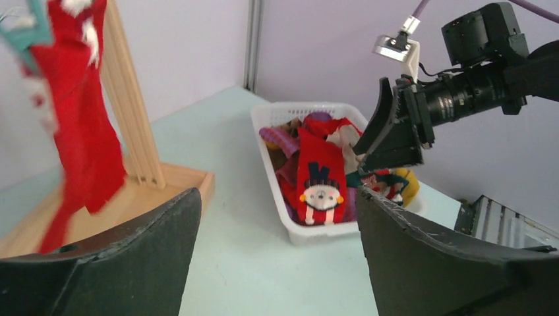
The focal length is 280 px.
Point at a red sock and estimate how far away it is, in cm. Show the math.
Location: (321, 174)
Edge pixels: (297, 176), (344, 177)
Span in the image = sqrt((344 - 297)**2 + (177 - 176)**2) = 47 px
True span ~ 7.9 cm
Distance = focal length * true span / span in the image = 280 * 7.9 / 47 = 47.1 cm
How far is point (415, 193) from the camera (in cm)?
50.2
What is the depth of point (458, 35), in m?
0.341
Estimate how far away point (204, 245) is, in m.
0.483
